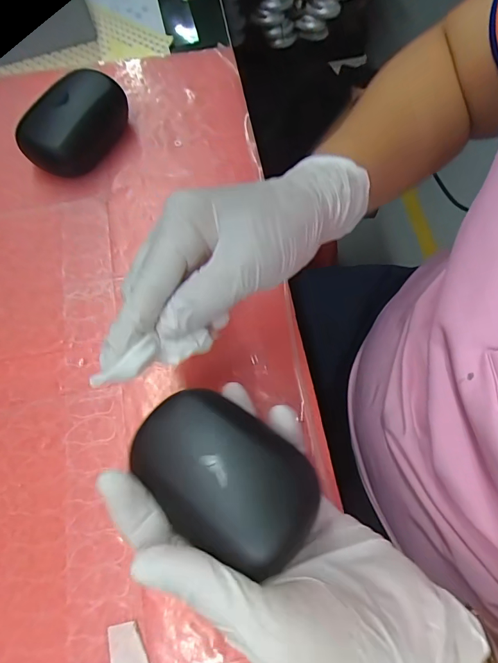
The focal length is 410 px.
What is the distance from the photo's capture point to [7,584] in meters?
0.218

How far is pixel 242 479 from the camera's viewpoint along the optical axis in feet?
0.561

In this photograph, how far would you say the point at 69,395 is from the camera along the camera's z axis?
10.04 inches

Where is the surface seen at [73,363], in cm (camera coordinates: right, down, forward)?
(-11.3, 2.0, 26.3)

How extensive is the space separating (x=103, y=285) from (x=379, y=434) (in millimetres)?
226

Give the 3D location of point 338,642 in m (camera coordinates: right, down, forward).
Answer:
(0.031, 0.108, 0.141)

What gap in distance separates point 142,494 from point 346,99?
2.284ft

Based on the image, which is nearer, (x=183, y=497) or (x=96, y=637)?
(x=183, y=497)

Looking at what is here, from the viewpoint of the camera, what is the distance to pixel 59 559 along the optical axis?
0.730 ft

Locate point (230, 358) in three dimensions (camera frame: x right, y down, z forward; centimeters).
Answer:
(-1.2, 1.7, 26.0)

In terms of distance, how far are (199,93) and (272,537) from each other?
342 millimetres

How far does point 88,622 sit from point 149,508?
0.315 ft

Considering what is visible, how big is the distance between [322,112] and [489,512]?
60.4 centimetres

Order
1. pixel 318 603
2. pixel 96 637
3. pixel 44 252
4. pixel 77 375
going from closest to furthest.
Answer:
pixel 318 603
pixel 96 637
pixel 77 375
pixel 44 252

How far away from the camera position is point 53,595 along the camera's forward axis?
0.216 m

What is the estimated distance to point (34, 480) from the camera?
0.237m

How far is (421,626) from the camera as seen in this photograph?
157mm

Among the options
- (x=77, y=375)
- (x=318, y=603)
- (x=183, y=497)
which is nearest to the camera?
(x=318, y=603)

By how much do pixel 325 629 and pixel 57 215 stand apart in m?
0.302

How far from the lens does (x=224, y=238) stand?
178mm

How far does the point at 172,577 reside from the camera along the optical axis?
15.4 centimetres

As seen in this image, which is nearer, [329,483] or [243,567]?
[243,567]

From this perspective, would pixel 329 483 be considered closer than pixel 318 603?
No
